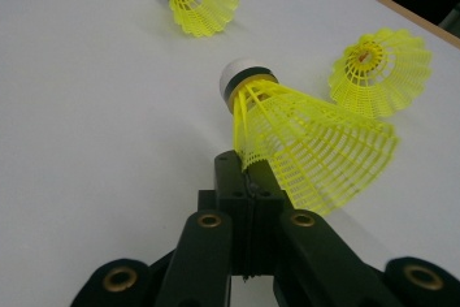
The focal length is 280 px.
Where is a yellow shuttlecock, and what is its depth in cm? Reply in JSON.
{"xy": [381, 70], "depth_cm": 22.5}
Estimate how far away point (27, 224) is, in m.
0.13
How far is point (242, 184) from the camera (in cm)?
8.3
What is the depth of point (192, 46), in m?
0.23
